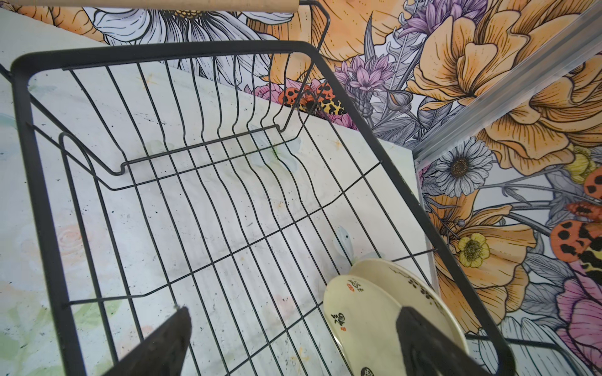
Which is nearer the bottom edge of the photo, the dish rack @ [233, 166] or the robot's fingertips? The robot's fingertips are nearer the bottom of the photo than the dish rack @ [233, 166].
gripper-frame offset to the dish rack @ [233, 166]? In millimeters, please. Measured from the fingertips in the end effector's frame, the dish rack @ [233, 166] lies 99 mm left, 25 mm down and 276 mm forward.
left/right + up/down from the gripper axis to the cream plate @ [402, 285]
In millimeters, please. It's 127 mm right and 106 mm down in the gripper's frame.
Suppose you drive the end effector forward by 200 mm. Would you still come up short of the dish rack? Yes
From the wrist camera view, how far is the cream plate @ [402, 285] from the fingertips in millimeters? Estimated at 201 mm.
